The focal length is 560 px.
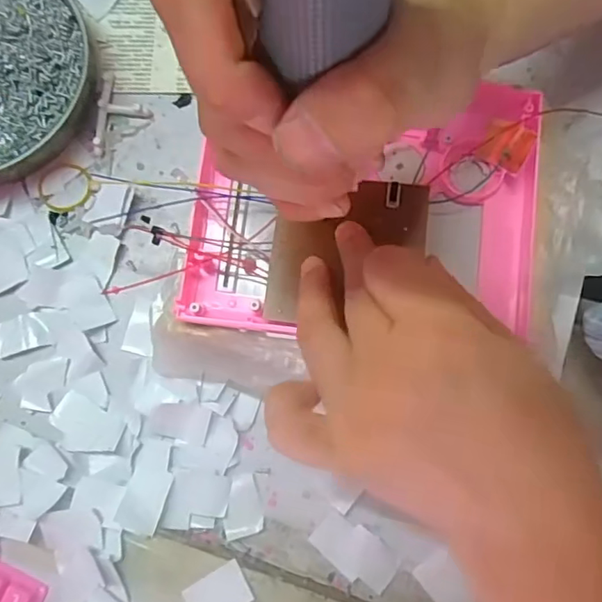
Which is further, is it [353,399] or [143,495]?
[143,495]

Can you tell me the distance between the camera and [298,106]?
0.138 metres

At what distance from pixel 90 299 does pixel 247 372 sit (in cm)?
10.2

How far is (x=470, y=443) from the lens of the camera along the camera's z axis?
7.22 inches

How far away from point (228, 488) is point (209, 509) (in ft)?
0.044

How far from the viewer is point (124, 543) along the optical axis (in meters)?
0.270

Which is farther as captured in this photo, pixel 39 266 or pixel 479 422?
pixel 39 266

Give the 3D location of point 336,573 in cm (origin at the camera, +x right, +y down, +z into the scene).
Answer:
(1.7, 13.5, 27.8)

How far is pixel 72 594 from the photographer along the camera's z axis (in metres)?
0.267

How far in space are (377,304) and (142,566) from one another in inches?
6.85

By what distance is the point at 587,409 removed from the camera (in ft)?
1.126

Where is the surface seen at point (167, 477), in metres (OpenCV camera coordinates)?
(-0.067, 0.089, 0.281)

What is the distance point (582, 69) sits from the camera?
0.306 meters

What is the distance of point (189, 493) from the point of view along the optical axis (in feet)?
0.923

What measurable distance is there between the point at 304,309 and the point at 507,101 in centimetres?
14.9

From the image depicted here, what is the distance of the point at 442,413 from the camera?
185mm

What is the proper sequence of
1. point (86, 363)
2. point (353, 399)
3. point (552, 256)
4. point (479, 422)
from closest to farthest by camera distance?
point (479, 422), point (353, 399), point (552, 256), point (86, 363)

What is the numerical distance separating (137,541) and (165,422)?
5.7 cm

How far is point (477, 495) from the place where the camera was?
0.615ft

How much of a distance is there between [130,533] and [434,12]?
253 millimetres

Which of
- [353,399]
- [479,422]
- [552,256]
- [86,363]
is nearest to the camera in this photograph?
[479,422]

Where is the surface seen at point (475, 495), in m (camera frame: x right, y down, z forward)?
(0.059, 0.066, 0.188)

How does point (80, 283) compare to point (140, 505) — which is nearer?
point (140, 505)
